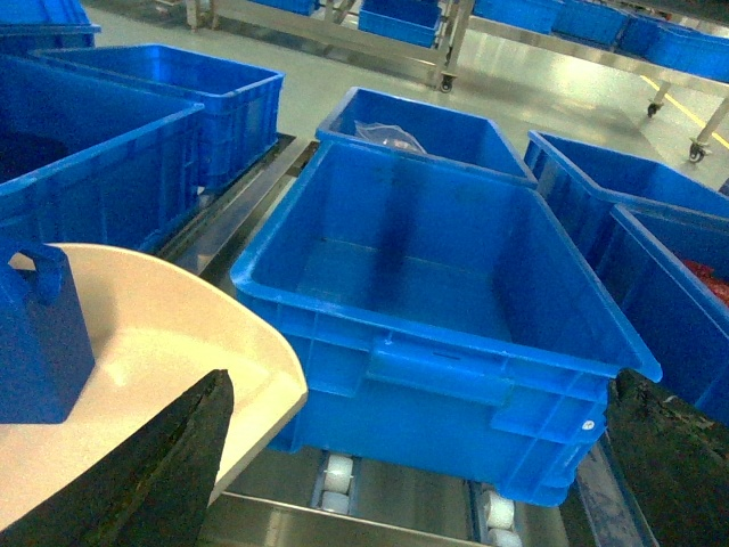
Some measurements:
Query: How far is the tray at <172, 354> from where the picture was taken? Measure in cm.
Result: about 27.9 cm
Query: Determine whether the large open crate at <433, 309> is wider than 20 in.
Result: no
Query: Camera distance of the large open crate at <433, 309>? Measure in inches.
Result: about 25.4 in
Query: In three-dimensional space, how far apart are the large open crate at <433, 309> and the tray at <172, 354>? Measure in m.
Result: about 0.422 m
